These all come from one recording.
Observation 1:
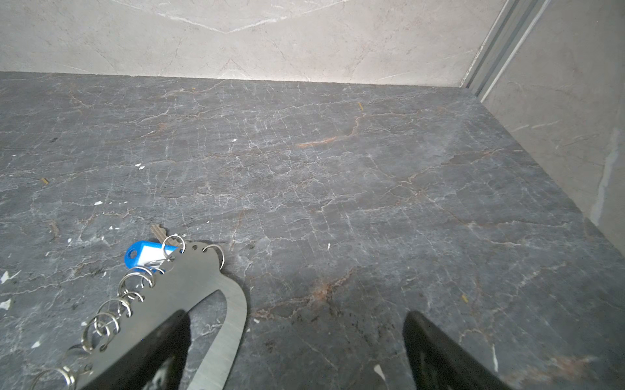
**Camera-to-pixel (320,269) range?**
Roughly 18.0 cm.

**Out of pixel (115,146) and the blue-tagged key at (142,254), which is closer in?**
The blue-tagged key at (142,254).

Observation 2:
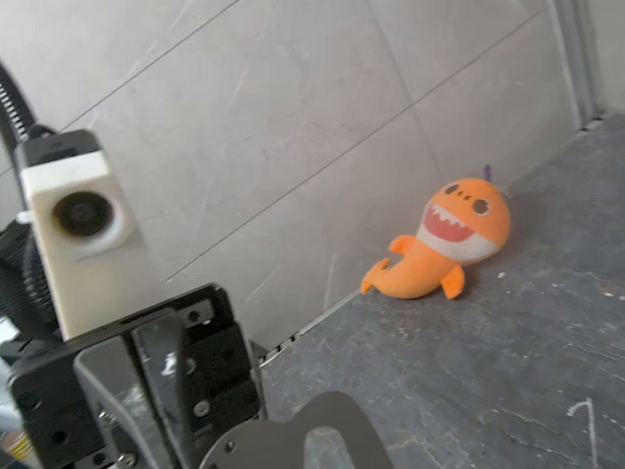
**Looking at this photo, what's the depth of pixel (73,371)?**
Roughly 18.6 cm.

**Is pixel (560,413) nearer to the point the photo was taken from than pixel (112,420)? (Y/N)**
N.

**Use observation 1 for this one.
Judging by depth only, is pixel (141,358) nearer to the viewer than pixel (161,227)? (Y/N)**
Y.

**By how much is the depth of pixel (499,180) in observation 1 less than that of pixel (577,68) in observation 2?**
49.4 cm.

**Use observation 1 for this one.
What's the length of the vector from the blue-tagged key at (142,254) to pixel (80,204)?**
Roughly 10.4 cm.

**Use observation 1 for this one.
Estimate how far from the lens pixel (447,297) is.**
Roughly 16.9 cm.

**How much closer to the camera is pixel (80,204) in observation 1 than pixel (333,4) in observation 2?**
43.0 cm.

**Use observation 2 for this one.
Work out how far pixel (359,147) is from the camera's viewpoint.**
Roughly 72.0 cm.

